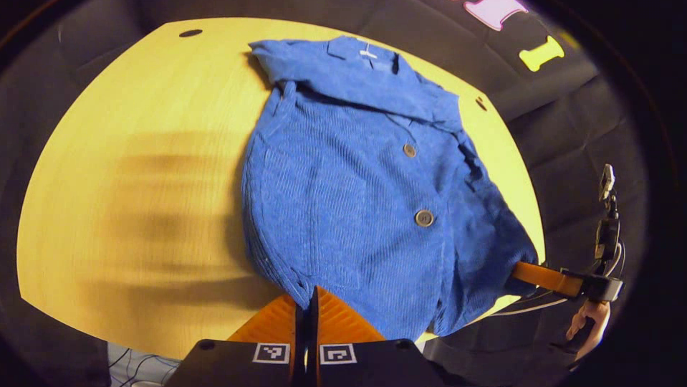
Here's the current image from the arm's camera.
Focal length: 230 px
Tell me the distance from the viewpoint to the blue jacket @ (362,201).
0.245 m.

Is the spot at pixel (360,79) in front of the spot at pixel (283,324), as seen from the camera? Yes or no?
No.

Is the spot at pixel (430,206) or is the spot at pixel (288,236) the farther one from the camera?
The spot at pixel (430,206).

